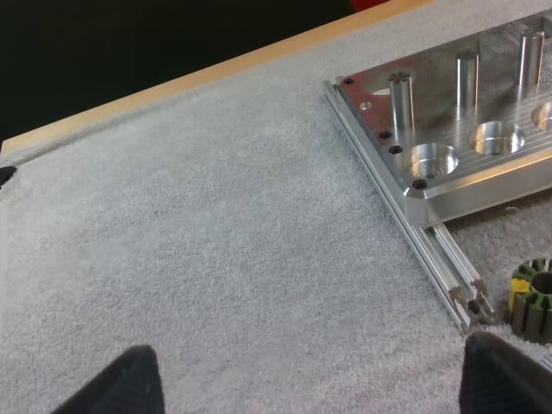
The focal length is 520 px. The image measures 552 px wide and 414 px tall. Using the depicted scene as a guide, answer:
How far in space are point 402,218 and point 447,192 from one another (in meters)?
0.04

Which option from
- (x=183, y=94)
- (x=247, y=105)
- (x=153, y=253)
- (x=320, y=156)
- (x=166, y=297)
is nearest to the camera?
(x=166, y=297)

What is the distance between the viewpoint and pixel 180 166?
56.4cm

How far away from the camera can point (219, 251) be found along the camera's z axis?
1.503 feet

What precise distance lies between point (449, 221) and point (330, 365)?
15.5cm

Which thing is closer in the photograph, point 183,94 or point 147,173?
point 147,173

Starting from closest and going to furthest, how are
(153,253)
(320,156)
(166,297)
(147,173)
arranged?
(166,297), (153,253), (320,156), (147,173)

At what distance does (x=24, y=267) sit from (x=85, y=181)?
12.3cm

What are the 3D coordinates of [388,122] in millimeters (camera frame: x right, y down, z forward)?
(85, -79, 441)

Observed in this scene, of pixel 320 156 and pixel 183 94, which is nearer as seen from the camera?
pixel 320 156

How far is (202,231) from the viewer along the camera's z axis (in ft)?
1.58

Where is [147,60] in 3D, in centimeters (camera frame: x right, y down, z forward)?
(-26.0, -29.2, 98.9)

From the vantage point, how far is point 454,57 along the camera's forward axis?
19.90 inches

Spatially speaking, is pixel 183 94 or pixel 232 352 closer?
pixel 232 352

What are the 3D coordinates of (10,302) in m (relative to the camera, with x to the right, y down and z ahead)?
(-0.246, 0.076, 0.471)

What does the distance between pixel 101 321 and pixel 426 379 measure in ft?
0.85

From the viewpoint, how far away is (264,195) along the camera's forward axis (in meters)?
0.50

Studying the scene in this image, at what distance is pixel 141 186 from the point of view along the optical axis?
553 millimetres

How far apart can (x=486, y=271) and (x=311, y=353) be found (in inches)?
5.53

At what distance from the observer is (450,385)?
0.33 metres

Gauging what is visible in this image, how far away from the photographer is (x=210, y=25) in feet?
3.23

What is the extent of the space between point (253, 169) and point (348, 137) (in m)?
0.10

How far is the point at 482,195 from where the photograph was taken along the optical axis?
389 millimetres
